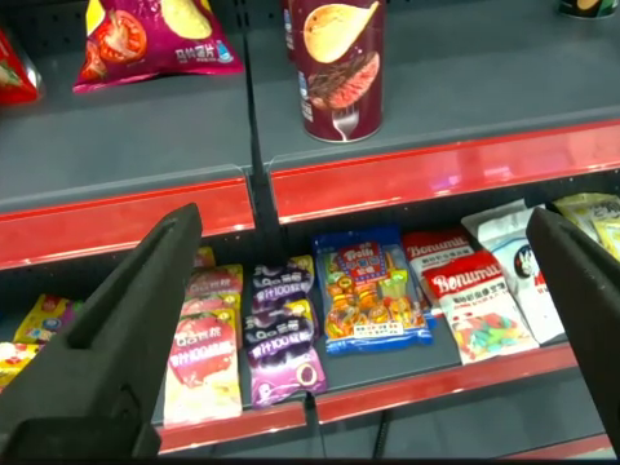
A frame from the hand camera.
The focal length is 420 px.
| depth reading for the spot at pixel (x=268, y=235) | 76.4cm |
| range to the spot at pixel (x=220, y=72) | 44.2cm |
| d(the spot at pixel (x=115, y=40), the spot at pixel (x=268, y=235)) | 41.4cm |
